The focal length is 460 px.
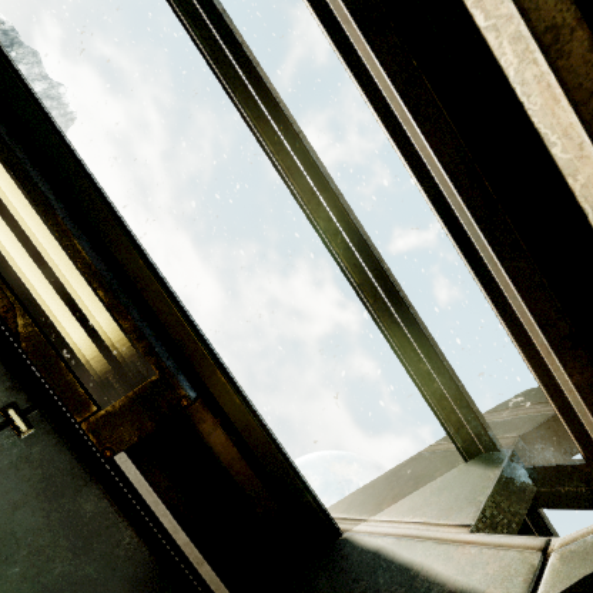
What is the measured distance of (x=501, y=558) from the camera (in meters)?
1.18

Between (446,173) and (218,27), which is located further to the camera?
(218,27)

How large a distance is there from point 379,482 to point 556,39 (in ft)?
5.58

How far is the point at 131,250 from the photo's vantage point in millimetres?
1746

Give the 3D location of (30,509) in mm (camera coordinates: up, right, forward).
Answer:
(-769, -951, 1626)

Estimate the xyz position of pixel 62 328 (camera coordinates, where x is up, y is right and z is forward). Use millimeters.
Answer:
(-122, -844, 1687)

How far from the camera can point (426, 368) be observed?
5.55 ft

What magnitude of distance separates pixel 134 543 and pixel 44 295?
1009mm

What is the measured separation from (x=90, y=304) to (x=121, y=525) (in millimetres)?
870

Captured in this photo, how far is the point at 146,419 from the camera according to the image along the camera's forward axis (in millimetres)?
1666

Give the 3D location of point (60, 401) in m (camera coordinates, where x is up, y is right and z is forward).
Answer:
(-0.42, -0.92, 1.80)

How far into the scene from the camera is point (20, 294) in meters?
1.71

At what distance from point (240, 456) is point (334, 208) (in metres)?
1.02

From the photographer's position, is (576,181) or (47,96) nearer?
(576,181)

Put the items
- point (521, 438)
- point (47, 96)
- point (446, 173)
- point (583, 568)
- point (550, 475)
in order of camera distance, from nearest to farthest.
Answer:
point (583, 568) → point (446, 173) → point (550, 475) → point (521, 438) → point (47, 96)

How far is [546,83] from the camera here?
109 cm

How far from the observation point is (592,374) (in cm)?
129

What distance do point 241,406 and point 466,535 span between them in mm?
905

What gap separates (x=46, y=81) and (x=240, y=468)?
2150 inches

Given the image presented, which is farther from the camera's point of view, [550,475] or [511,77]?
[550,475]

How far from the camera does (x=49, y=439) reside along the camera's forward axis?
5.70 ft

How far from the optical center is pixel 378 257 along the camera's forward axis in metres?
1.64

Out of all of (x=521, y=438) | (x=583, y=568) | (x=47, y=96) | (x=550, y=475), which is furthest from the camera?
(x=47, y=96)
